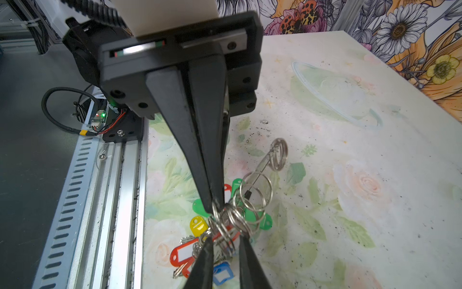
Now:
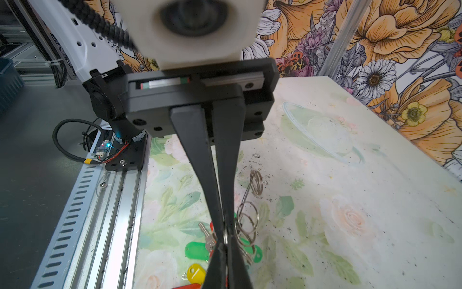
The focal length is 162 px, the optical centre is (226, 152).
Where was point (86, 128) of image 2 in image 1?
[78, 98]
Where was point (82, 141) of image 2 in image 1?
[75, 111]
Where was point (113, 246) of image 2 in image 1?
[119, 217]
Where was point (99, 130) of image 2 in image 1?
[92, 99]
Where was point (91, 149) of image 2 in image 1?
[86, 120]
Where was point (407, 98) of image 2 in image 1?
[437, 51]
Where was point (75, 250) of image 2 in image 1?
[81, 222]
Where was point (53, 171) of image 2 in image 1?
[48, 144]
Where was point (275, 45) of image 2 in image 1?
out of view
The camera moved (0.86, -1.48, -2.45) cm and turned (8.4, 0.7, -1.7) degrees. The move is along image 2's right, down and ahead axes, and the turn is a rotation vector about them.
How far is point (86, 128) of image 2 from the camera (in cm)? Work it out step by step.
Same point in image 1: (78, 98)
Lens distortion: small
Without the rotation = (78, 98) rotated by (-8.4, -0.7, 1.7) degrees = (81, 119)
Disparity in y = 119 - 128 = -9 px, too small to triangulate
Depth by eye ~ 40.2 cm
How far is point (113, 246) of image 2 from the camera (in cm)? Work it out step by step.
Same point in image 1: (119, 217)
Lens distortion: small, but non-square pixels can throw off triangulation
Depth by eye ~ 25.5 cm
